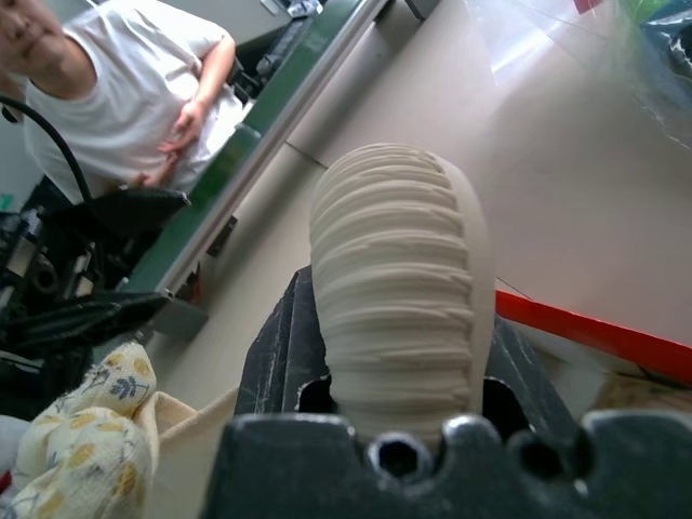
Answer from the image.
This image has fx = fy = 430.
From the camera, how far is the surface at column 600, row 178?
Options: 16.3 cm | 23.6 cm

23.6 cm

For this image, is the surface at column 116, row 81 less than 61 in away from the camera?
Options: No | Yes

Yes

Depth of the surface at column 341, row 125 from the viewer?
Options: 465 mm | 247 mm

465 mm

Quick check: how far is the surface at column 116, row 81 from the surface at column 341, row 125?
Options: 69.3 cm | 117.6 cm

69.3 cm

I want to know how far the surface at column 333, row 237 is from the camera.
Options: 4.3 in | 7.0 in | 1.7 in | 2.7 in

2.7 in

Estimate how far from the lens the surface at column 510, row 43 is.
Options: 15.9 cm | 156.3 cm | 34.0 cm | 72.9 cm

34.0 cm

